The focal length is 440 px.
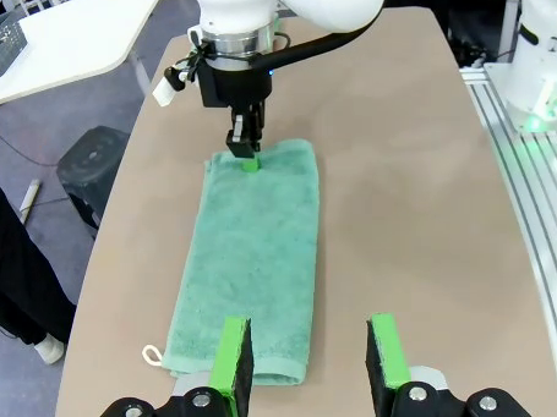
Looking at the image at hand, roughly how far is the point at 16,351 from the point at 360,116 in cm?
158.9

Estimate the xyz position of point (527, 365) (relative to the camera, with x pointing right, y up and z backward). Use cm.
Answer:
(26.7, -16.9, -40.6)

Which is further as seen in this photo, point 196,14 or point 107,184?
point 196,14

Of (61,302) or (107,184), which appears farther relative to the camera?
(107,184)

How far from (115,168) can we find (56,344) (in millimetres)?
674

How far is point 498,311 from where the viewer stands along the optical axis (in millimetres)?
452

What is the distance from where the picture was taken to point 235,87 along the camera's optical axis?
0.523 meters

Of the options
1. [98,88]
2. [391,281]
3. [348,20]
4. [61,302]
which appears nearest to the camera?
[348,20]

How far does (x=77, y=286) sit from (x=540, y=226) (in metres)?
1.657

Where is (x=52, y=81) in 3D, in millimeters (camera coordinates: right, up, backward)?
(-574, 322, -994)

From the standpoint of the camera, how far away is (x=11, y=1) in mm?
3030

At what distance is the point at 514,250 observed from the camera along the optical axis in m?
0.494

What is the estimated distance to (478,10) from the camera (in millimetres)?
2368

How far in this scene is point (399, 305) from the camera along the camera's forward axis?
1.582 feet

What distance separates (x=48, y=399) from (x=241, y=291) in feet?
4.222

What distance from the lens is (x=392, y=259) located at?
0.520 metres

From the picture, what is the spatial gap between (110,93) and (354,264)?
239.2 cm

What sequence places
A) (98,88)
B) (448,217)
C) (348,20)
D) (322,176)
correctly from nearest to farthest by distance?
(348,20)
(448,217)
(322,176)
(98,88)

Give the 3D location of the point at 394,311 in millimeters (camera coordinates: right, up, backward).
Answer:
(130, -116, -479)

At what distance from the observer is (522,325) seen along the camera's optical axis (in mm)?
435

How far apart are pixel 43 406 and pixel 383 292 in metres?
1.425

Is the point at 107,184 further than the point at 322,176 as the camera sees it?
Yes

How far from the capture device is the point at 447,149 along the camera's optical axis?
612 mm
